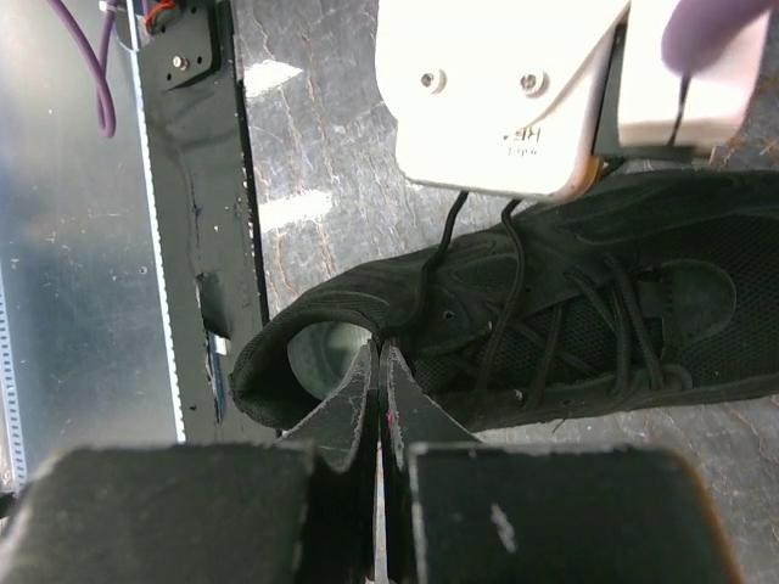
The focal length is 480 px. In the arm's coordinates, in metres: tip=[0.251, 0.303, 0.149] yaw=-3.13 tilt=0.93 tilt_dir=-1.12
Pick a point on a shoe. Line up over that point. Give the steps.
Shoe: pixel (623, 298)
Going straight down, the gripper lands at: (422, 345)
Error right in the image ≈ 0.065 m
Error up in the image ≈ 0.018 m
Image right, in the arm's axes = (cos(yaw), sin(yaw)) = (cos(-3.13), sin(-3.13)) = (-1.000, -0.012)
Image up, in the arm's axes = (-sin(yaw), cos(yaw)) = (0.012, -1.000)
Move = error right · image right + error up · image up = 0.065 · (-1.000, -0.012) + 0.018 · (0.012, -1.000) = (-0.065, -0.019) m
New position = tip + move = (0.251, 0.303) + (-0.065, -0.019) = (0.186, 0.284) m
Distance to move = √((-0.065)² + (-0.019)²) = 0.068 m
Lined up before the move (within 0.02 m)? 0.068 ≥ 0.02, so no
